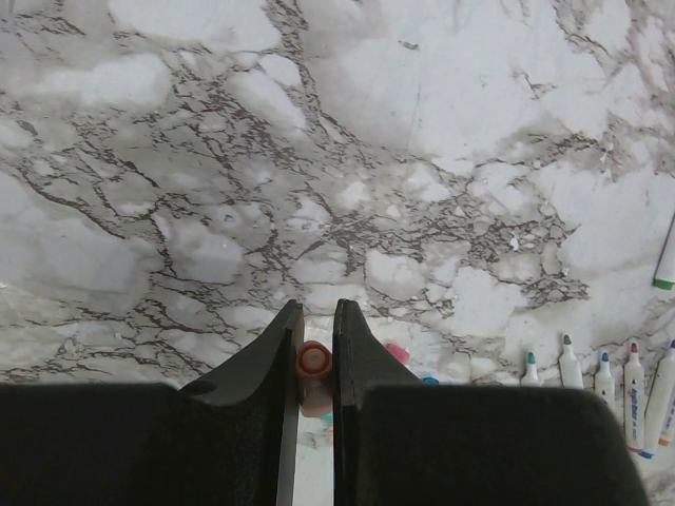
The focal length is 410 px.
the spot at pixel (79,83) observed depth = 13.9 cm
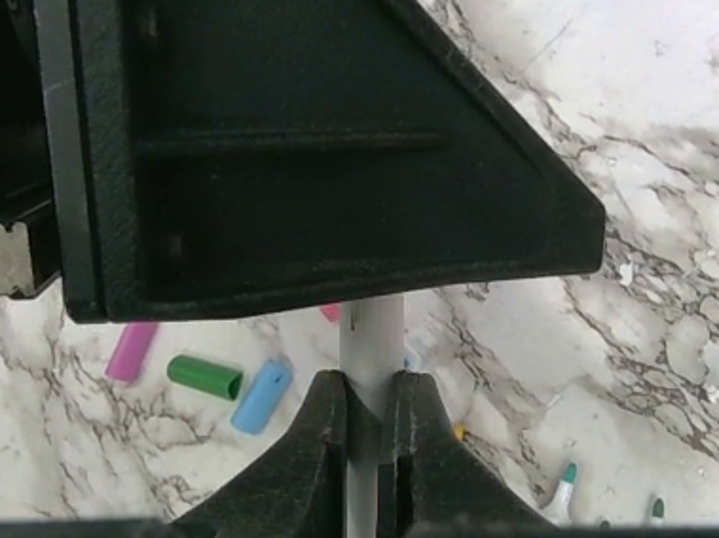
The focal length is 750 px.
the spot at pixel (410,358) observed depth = 30.3 cm
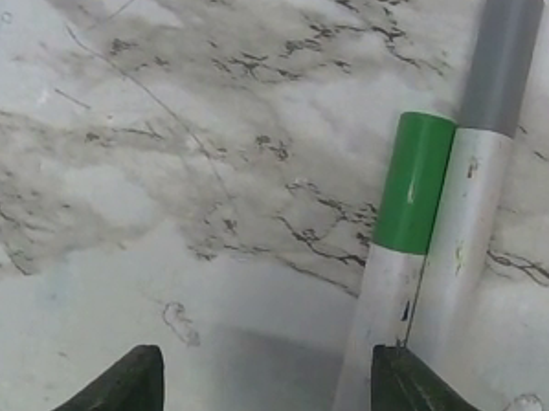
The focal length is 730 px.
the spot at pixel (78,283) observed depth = 18.0 cm
